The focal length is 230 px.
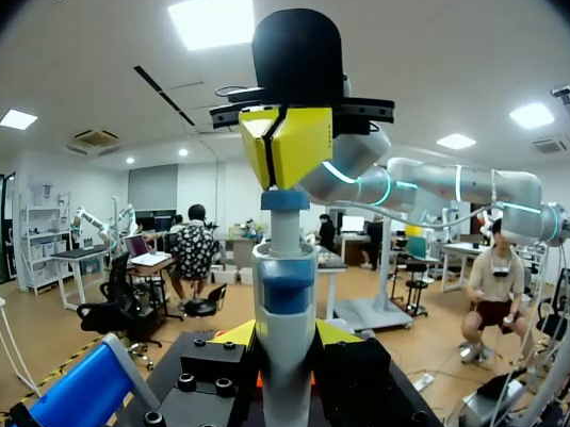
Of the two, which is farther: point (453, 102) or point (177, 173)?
point (177, 173)

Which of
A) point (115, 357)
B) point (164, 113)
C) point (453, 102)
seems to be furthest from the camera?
point (164, 113)

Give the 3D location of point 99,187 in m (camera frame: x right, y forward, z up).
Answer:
(-4.451, 4.089, 0.760)

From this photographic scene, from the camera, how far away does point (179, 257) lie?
2.227 metres

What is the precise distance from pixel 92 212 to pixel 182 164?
261.1 centimetres

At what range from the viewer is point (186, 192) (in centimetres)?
528.8

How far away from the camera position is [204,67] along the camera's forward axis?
1.792 metres

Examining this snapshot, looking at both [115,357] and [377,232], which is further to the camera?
[377,232]

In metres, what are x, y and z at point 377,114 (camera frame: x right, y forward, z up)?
(0.064, 0.138, 0.070)

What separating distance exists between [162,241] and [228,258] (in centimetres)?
206.8

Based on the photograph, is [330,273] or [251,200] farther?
[251,200]

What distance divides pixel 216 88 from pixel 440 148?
4.277 m

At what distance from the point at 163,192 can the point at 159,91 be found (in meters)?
3.778

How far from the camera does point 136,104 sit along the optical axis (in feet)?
7.174

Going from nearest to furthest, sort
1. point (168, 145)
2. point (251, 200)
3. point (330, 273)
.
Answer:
1. point (330, 273)
2. point (168, 145)
3. point (251, 200)

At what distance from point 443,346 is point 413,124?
3.078m

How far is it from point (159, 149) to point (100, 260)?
2.449m

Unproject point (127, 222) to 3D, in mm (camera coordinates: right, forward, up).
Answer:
(-2649, 3142, -75)

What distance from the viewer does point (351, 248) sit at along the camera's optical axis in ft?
16.977

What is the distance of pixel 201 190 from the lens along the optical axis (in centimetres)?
528.8

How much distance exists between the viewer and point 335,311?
92.32 inches

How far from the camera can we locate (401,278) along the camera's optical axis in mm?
3816

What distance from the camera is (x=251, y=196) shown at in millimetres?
5258
